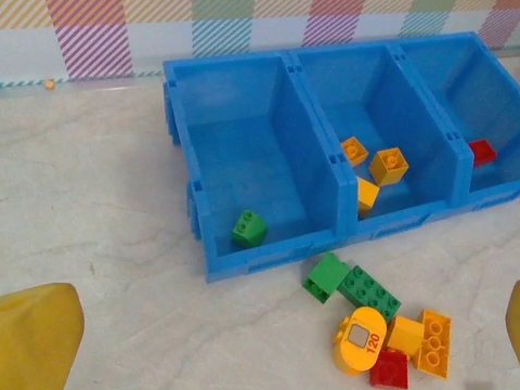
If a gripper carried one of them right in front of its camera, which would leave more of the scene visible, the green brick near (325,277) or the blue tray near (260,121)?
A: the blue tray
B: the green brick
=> B
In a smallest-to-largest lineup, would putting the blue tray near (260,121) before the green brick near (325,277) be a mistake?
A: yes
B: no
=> A
